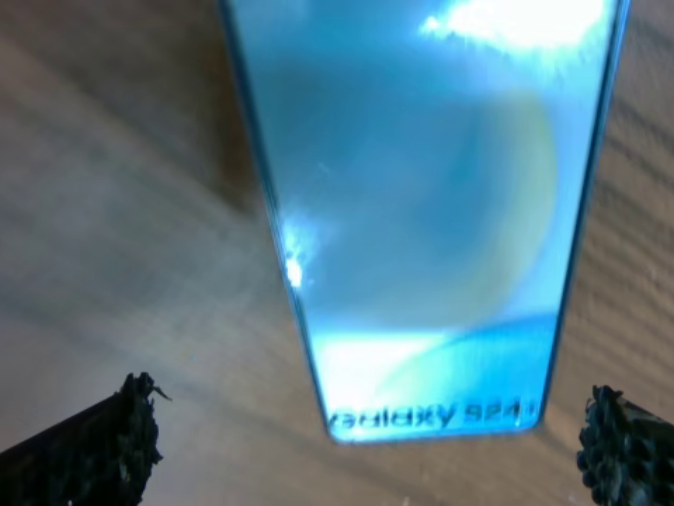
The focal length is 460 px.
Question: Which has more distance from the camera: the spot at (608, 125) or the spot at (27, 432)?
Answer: the spot at (27, 432)

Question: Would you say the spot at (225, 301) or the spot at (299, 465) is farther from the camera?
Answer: the spot at (299, 465)

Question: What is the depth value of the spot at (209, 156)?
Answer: approx. 0.113 m

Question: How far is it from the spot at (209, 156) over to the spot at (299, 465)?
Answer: approx. 0.132 m

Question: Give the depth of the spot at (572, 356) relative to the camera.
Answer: approx. 0.146 m

